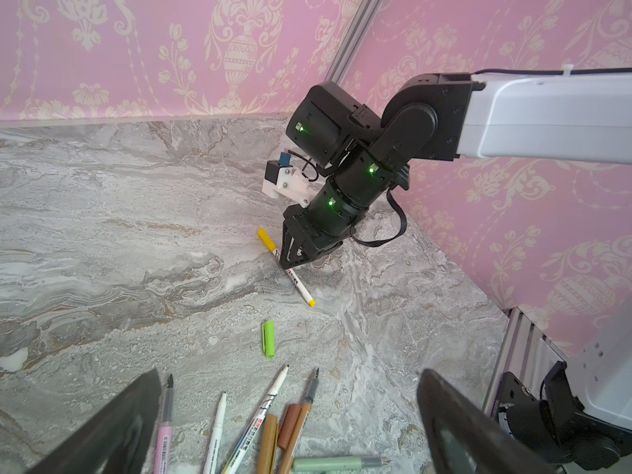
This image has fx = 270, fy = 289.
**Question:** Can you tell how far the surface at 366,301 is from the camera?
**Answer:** ~46.5cm

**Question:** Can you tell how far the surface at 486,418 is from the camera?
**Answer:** ~7.5cm

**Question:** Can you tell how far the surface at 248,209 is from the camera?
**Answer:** ~45.8cm

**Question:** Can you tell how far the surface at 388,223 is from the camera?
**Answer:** ~64.4cm

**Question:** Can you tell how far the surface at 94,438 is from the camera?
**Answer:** ~6.1cm

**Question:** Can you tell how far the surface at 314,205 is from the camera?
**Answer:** ~33.2cm

